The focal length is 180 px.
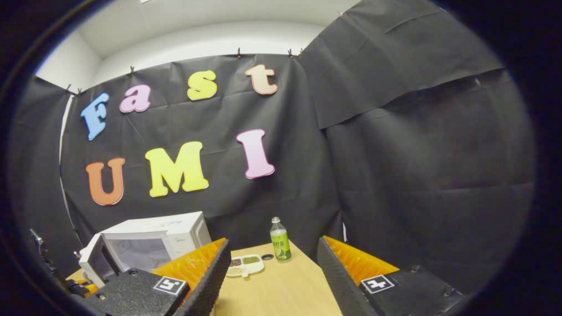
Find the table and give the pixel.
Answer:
(277, 310)

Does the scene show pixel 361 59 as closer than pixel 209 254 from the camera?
No

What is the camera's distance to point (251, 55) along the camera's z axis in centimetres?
107.3

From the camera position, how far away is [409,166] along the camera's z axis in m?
0.555

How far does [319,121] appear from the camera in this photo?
105.8 cm

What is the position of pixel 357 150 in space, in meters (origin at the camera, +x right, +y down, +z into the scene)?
(0.376, -0.047, 0.818)

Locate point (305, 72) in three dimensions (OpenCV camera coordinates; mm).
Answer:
(183, -692, 1124)

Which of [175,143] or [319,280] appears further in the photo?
[175,143]

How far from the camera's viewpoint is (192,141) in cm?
87.5

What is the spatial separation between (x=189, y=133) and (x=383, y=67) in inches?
40.77

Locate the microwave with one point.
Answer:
[150,239]

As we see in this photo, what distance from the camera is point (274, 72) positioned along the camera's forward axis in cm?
109.0

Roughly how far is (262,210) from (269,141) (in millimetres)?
423

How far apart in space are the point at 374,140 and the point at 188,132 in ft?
3.095

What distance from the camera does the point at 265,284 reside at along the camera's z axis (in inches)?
16.29

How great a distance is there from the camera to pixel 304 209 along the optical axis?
38.06 inches

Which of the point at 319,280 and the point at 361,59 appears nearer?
the point at 319,280

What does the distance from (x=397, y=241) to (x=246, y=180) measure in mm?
819

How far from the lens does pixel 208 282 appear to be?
0.071 m
